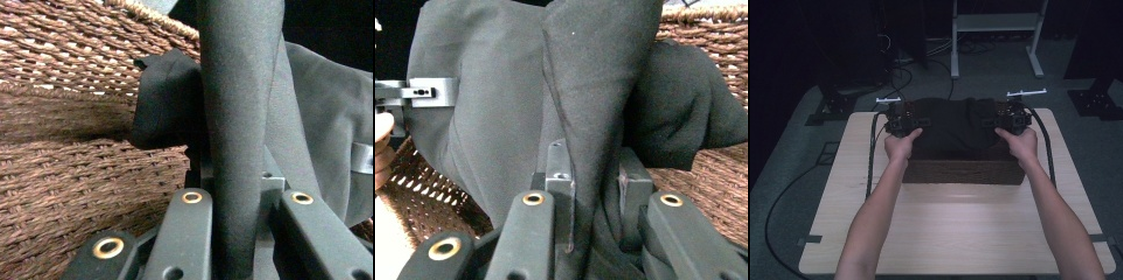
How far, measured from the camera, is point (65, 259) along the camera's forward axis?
185 millimetres

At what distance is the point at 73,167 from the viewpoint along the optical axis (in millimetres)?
221

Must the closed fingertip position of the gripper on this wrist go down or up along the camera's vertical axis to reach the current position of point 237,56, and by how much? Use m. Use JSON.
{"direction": "up", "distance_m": 0.026}

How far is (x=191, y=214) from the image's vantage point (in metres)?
0.067

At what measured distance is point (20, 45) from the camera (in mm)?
182

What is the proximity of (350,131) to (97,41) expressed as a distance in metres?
0.215

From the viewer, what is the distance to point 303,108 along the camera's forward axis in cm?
21.0

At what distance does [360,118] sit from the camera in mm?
195

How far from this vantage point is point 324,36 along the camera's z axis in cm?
116.7

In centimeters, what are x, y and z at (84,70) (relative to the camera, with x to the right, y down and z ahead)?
(-8.9, -6.1, 22.8)

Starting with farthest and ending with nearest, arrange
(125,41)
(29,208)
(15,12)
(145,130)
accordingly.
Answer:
(125,41)
(29,208)
(15,12)
(145,130)

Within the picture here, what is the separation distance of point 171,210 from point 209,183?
0.018 metres

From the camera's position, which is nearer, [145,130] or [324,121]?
[145,130]

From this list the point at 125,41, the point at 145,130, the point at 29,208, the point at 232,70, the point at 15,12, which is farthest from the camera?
the point at 125,41

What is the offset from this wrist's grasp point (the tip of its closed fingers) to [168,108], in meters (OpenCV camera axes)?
(-0.029, -0.022, 0.011)

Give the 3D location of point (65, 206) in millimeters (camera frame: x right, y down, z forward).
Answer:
(-93, 51, 202)

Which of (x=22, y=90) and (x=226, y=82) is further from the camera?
(x=22, y=90)

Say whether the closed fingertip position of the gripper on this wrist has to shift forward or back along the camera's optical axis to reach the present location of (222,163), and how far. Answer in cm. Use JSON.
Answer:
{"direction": "back", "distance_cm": 4.3}

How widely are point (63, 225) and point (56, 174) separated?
41 mm

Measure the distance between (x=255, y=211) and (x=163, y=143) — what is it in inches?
3.10

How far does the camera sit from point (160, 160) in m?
0.285

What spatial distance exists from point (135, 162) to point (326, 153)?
18.0 centimetres

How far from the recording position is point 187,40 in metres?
0.233

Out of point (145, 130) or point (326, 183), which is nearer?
point (145, 130)

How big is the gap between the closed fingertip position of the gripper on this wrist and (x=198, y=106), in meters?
0.027

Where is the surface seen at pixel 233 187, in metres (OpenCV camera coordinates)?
(0.013, 0.013, 0.068)

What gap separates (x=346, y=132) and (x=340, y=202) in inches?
2.26
